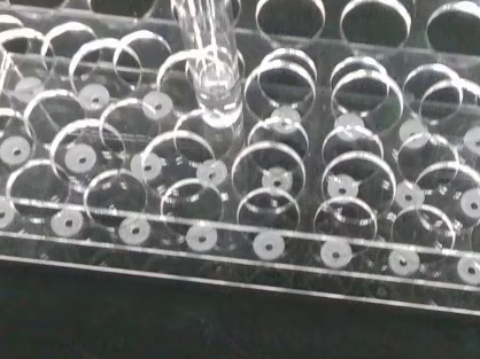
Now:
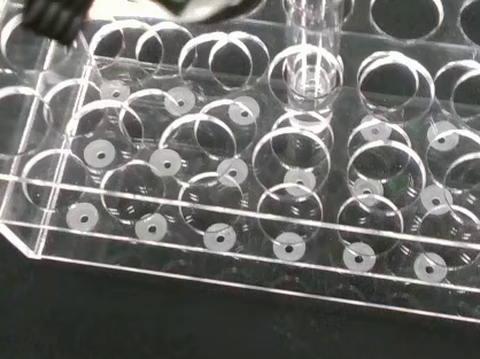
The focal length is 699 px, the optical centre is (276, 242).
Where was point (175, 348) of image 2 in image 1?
[93, 336]
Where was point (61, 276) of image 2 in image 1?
out of view
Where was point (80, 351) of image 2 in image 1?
[2, 342]
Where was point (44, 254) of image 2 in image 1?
out of view
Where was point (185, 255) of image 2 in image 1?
[102, 246]
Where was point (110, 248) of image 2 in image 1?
[29, 242]
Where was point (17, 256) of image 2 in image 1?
out of view
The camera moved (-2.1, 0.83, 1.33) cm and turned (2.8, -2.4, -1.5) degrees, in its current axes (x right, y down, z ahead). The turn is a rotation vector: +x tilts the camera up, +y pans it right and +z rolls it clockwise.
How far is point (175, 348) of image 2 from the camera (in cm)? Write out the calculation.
Same point in image 1: (93, 336)
Lens distortion: small
Without the rotation = (93, 336) rotated by (-2.8, 2.4, 1.5) degrees = (120, 365)
Shift in x = 120 − 175 = -55 px
Pixels from centre = 120 − 276 = -156 px
Depth = (focal length × move right − pixels from centre × move ahead) ÷ shift = (699 × (-2.1) − (-156) × 1.33) ÷ (-55) = (-1467.9 − (-207.48)) ÷ (-55) = -1260.42 ÷ (-55) = 22.9 cm
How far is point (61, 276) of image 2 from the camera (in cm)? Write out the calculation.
Same point in image 1: out of view, so can't triangulate
Estimated depth ≈ 24.1 cm
